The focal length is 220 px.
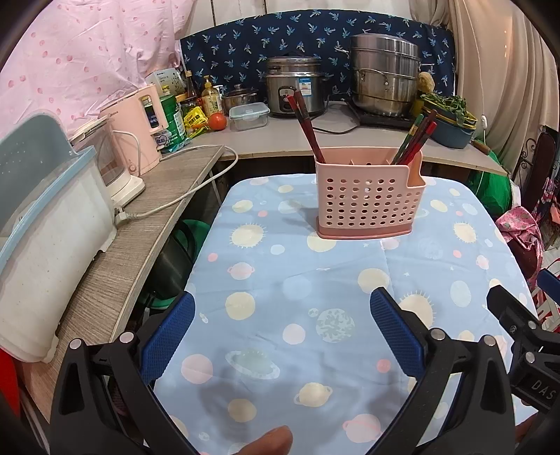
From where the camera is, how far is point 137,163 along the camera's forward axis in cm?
49.9

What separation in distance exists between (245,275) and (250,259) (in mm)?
35

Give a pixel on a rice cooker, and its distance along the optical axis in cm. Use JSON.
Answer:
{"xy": [293, 86], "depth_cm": 67.8}

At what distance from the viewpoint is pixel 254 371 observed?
0.225 meters

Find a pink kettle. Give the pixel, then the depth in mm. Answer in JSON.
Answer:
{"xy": [140, 130], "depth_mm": 467}

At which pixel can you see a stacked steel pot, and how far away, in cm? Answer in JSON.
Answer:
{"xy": [384, 75], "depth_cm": 52.7}

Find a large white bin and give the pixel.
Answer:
(46, 238)

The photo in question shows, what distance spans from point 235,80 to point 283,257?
1.044 meters

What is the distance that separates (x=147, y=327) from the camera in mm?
68

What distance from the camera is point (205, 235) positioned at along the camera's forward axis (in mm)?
670

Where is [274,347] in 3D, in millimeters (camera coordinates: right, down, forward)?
(-8, 156, 248)

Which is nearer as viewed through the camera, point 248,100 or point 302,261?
point 302,261

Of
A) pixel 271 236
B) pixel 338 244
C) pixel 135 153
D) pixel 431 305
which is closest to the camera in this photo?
pixel 431 305

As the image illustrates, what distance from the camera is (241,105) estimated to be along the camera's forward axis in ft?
2.846

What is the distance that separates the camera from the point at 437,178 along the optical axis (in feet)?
1.555

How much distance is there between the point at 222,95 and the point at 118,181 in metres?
0.728

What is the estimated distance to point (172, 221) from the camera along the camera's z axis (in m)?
0.362

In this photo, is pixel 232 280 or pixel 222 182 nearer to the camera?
pixel 232 280

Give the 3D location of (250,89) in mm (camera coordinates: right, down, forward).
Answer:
(-147, -666, 881)

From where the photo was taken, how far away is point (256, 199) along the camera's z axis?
1.586 ft

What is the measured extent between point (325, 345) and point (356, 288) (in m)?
0.098
